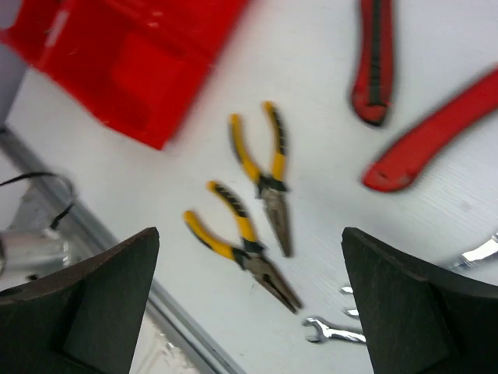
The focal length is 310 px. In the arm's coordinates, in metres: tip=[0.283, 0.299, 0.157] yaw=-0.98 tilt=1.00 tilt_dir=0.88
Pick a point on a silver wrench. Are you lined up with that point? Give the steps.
Silver wrench: at (327, 331)
Where the gripper would land if lowered straight down: (320, 227)
Gap right in the image ≈ 0.004 m
Gap up in the image ≈ -0.100 m
Image right, in the arm's axes = (cos(yaw), sin(yaw)) = (cos(-0.98), sin(-0.98)) = (0.557, -0.830)
Image up, in the arm's axes = (-sin(yaw), cos(yaw)) = (0.830, 0.557)
Move = gap right * image right + gap up * image up = 0.004 * (0.557, -0.830) + (-0.100) * (0.830, 0.557) = (-0.081, -0.059) m
Target = tip + move = (0.283, 0.299) + (-0.081, -0.059) = (0.202, 0.240) m
Length of the move = sqrt((-0.081)^2 + (-0.059)^2) = 0.100 m
Lined up (within 0.02 m)? 0.100 >= 0.02, so no
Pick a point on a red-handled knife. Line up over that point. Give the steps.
Red-handled knife: at (370, 95)
Where the gripper would land if lowered straight down: (320, 227)
Gap right in the image ≈ 0.053 m
Gap up in the image ≈ 0.117 m
Image right, in the arm's axes = (cos(yaw), sin(yaw)) = (cos(-0.98), sin(-0.98)) = (0.557, -0.830)
Image up, in the arm's axes = (-sin(yaw), cos(yaw)) = (0.830, 0.557)
Move = gap right * image right + gap up * image up = 0.053 * (0.557, -0.830) + 0.117 * (0.830, 0.557) = (0.127, 0.021) m
Target = tip + move = (0.283, 0.299) + (0.127, 0.021) = (0.410, 0.320) m
Length of the move = sqrt(0.127^2 + 0.021^2) = 0.129 m
Lined up before moving (within 0.02 m)? 0.129 >= 0.02, so no
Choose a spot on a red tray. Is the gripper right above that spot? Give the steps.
Red tray: at (135, 58)
Where the gripper would land if lowered straight down: (320, 227)
Gap right in the image ≈ -0.239 m
Gap up in the image ≈ 0.224 m
Image right, in the arm's axes = (cos(yaw), sin(yaw)) = (cos(-0.98), sin(-0.98)) = (0.557, -0.830)
Image up, in the arm's axes = (-sin(yaw), cos(yaw)) = (0.830, 0.557)
Move = gap right * image right + gap up * image up = -0.239 * (0.557, -0.830) + 0.224 * (0.830, 0.557) = (0.053, 0.323) m
Target = tip + move = (0.283, 0.299) + (0.053, 0.323) = (0.336, 0.622) m
Length of the move = sqrt(0.053^2 + 0.323^2) = 0.327 m
Lined up (within 0.02 m)? 0.327 >= 0.02, so no
